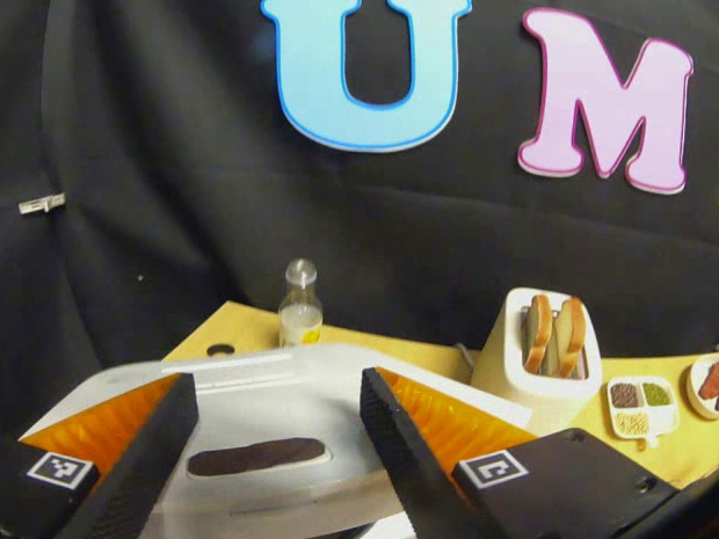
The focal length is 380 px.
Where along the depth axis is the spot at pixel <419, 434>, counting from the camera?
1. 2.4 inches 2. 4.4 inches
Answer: 2
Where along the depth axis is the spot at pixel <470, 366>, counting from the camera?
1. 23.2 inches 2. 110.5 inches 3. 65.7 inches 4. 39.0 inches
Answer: 1
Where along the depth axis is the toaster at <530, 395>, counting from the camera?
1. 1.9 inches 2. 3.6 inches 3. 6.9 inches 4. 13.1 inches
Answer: 4
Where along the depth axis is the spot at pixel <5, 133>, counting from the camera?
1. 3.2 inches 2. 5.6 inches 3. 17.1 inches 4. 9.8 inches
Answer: 3
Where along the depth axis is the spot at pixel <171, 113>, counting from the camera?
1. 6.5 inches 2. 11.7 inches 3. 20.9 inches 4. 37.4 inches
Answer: 3
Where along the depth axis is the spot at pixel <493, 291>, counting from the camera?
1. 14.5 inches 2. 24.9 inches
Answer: 2
